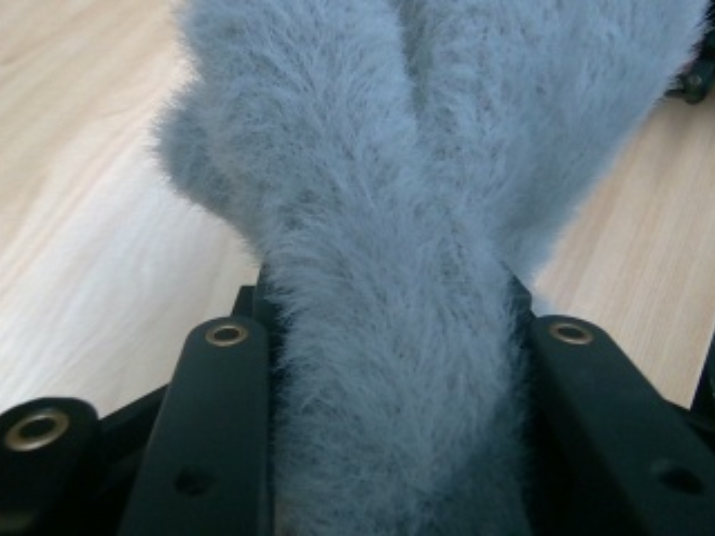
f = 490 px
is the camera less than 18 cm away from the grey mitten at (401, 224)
Yes
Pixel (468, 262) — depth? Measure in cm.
8.1 cm
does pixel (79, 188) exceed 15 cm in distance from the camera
Yes
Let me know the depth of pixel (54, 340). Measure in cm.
21.8 cm
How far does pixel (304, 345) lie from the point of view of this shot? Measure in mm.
79 mm
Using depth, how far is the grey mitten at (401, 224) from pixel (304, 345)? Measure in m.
0.026 m
